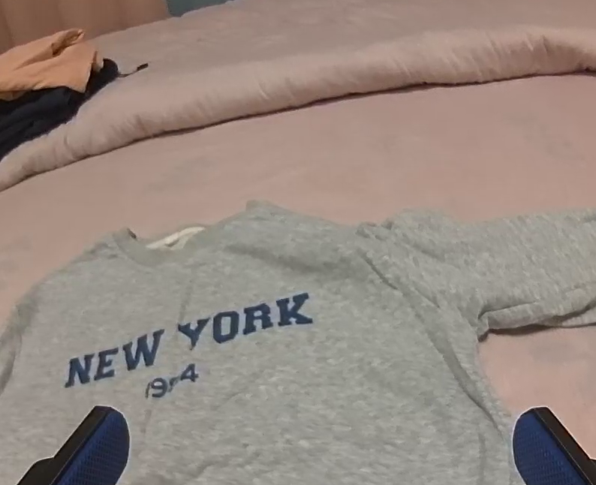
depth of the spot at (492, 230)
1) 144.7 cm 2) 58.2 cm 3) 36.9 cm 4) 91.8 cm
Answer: 3
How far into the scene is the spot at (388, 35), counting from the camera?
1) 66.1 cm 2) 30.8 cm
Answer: 1
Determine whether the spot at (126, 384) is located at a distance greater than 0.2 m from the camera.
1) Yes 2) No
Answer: 1
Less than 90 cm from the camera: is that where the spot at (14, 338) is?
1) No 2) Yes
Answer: 2
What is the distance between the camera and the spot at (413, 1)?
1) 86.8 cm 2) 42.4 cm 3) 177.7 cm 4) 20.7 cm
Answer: 1
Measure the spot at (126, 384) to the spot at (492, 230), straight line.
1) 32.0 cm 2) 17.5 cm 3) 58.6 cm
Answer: 1
